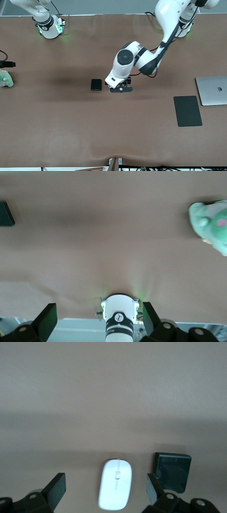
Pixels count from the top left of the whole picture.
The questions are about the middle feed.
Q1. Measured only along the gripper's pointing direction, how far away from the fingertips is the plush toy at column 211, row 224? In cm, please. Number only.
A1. 18.9

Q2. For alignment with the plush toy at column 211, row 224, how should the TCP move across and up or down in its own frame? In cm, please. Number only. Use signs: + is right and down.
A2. 25.5, -10.3

